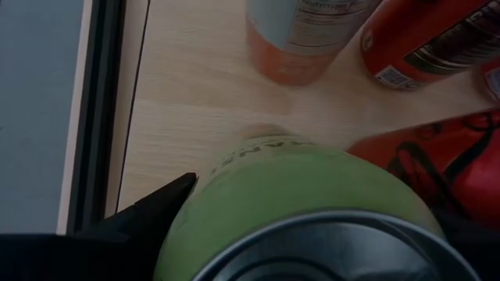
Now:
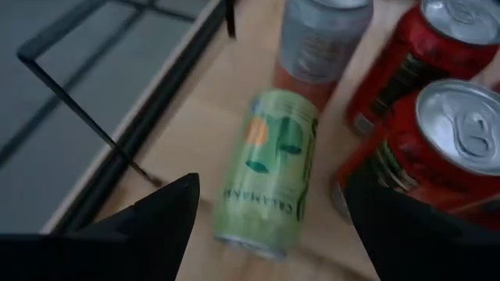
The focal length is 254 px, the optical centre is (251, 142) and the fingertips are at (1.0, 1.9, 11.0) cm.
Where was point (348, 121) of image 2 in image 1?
[369, 72]
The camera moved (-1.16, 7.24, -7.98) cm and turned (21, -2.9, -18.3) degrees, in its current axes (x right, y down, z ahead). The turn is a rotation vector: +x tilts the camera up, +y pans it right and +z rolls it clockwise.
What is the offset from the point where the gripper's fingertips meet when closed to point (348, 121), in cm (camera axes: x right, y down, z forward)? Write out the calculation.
In image 1: (369, 72)
Lens distortion: small
Corrected for the turn = (369, 72) rotated by (-21, 2.9, 18.3) degrees = (386, 208)
Shift in y = 208 − 121 = 87 px
Pixels from centre = 208 − 142 = 66 px
Depth = (focal length × move down − pixels from centre × move ahead) ÷ shift = (254 × 7.24 − 66 × (-7.98)) ÷ 87 = (1838.96 − (-526.68)) ÷ 87 = 2365.64 ÷ 87 = 27.2 cm
Right of the camera = (x − centre x) × depth ÷ focal length = (348 − 251) × 27.2 ÷ 254 = 10.4 cm
Down from the camera = (y − centre y) × depth ÷ focal length = (121 − 142) × 27.2 ÷ 254 = -2.2 cm
Offset = (right, down, depth) − fingertips = (10.4, -2.2, 27.2) − (1.0, 1.9, 11.0) = (9.4, -4.1, 16.2) cm
Is that point where the fingertips would close? no
